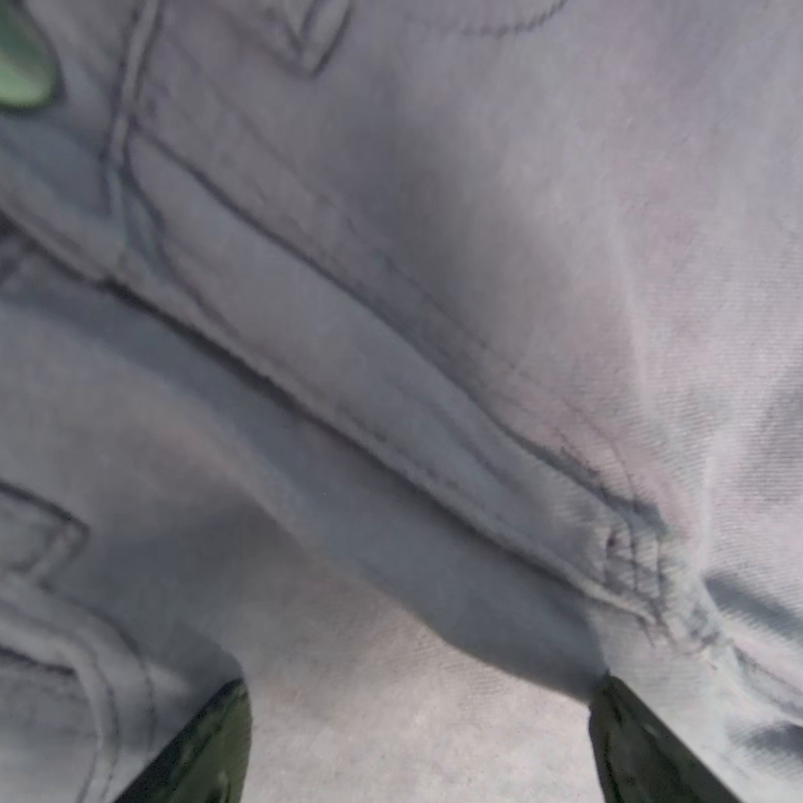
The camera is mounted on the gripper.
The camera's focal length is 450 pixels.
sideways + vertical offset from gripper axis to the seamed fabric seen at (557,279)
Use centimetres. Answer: Right: 3.0 centimetres; up: 7.3 centimetres.
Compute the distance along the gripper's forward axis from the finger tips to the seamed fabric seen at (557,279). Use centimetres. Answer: 3.6 centimetres.
